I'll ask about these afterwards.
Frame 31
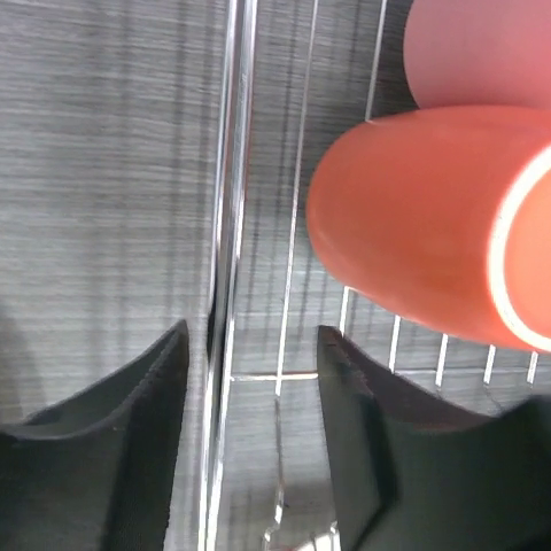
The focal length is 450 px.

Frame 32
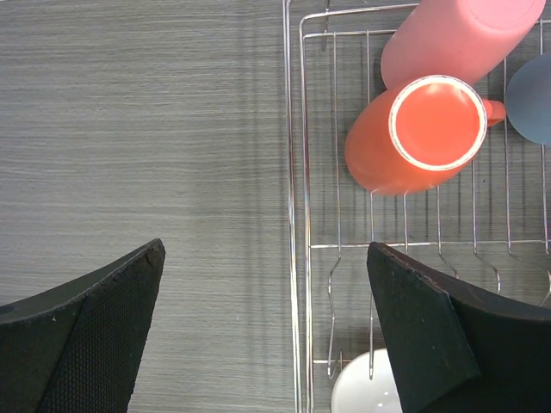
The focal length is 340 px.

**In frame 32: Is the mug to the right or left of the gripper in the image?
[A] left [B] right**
[B]

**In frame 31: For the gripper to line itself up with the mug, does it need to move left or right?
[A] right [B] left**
[A]

